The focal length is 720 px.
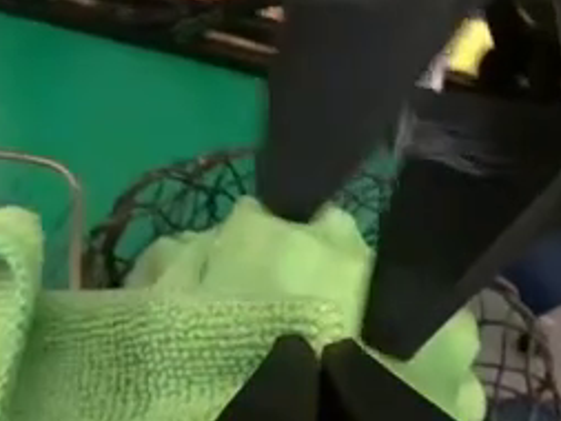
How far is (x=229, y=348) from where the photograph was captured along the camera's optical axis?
5.60 inches

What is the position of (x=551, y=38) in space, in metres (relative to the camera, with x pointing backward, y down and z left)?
(-0.170, -0.039, -0.061)

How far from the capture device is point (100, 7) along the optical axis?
65.2 cm

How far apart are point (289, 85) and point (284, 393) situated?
52 mm

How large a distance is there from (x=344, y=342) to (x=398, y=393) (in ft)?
0.059

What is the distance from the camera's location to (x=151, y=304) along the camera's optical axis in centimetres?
15.0

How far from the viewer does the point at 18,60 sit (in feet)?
1.958

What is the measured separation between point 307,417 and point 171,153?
0.538 m

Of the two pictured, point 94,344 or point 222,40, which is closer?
point 94,344

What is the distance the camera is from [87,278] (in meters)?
0.401

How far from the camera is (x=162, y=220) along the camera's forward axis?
0.461 m

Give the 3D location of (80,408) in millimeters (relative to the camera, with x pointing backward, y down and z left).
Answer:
(-151, 43, 43)

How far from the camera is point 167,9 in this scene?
2.219 feet

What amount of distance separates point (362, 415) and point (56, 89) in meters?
0.568

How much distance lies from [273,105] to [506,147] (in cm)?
7.1

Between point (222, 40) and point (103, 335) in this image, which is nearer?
point (103, 335)

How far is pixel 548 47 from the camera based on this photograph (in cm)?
17.2

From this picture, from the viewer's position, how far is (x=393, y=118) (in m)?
0.108

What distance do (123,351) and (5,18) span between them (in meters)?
0.550

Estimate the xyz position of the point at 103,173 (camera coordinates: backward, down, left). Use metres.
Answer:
(-0.561, -0.028, 0.141)
